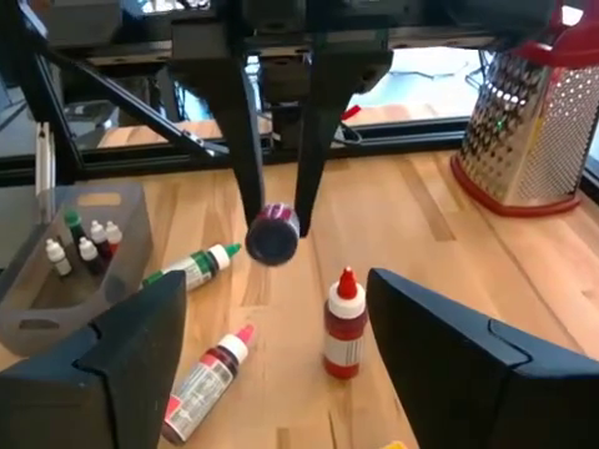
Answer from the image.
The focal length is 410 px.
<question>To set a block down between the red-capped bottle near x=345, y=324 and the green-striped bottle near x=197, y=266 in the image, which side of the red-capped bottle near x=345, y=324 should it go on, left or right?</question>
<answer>left</answer>
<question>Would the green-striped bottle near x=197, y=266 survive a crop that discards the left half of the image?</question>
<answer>no</answer>
